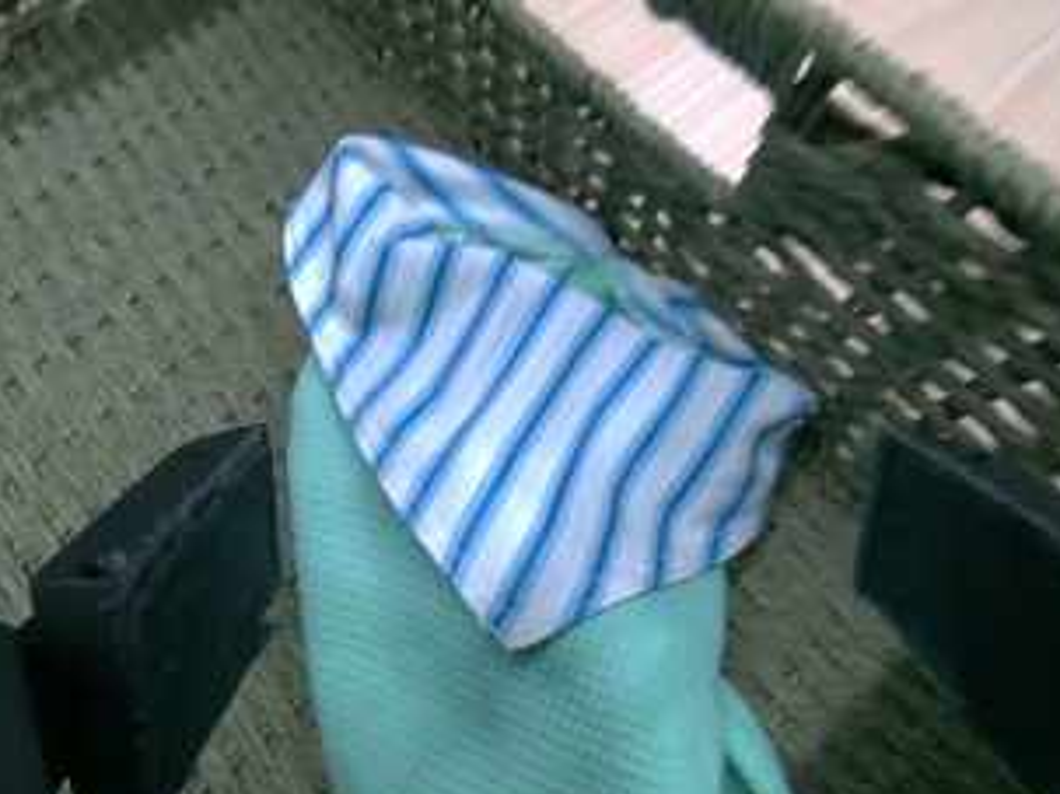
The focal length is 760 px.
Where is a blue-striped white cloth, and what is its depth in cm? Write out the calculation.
Location: (571, 417)
Endpoints: (294, 204), (711, 566)
Span in the image = √((711 - 294)² + (566 - 204)²) = 552 px
Real span ≈ 13.9 cm
Distance = focal length · real span / span in the image = 760 · 13.9 / 552 = 19.1 cm
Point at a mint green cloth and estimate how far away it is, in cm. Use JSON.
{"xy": [582, 736], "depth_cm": 15.2}
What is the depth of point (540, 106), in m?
0.191
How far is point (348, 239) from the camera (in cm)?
18.4
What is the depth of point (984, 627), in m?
0.077
